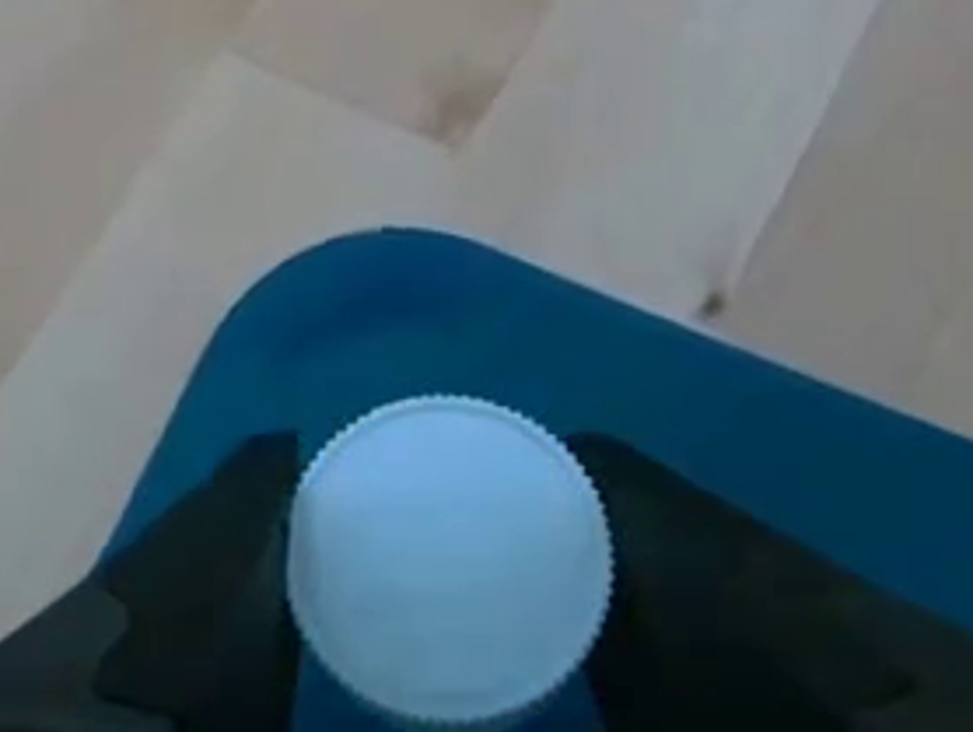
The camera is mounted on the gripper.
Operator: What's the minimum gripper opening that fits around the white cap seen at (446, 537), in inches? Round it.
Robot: 1in.
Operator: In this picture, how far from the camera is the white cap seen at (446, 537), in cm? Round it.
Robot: 9cm.
